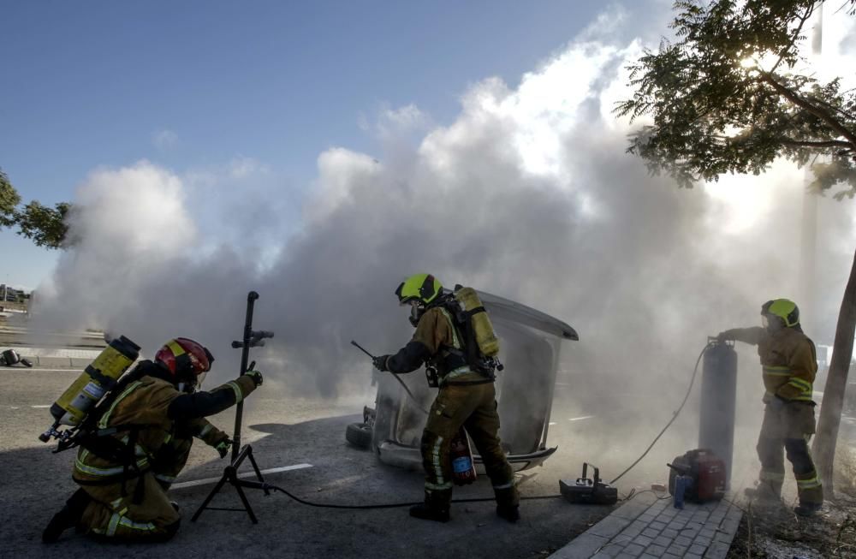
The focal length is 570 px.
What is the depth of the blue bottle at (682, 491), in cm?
488.9
